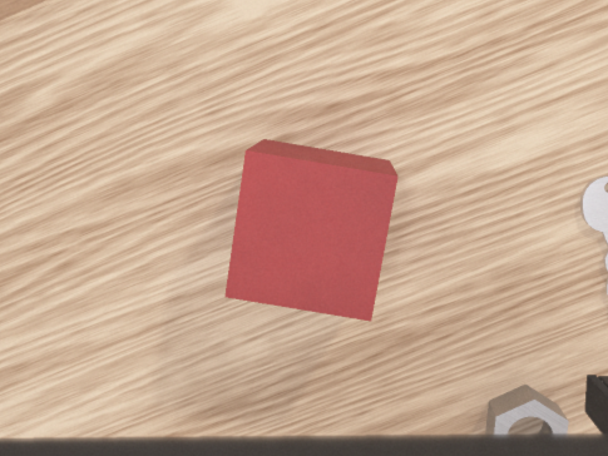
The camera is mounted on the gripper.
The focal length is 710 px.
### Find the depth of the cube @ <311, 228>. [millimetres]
~208 mm.

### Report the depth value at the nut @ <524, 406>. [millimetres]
~247 mm.

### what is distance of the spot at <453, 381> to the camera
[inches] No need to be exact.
~10 in.

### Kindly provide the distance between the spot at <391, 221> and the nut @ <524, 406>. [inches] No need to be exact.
~3 in.

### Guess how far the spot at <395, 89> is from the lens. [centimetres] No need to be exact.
~24 cm.

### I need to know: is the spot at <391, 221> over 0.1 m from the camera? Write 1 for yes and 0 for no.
1

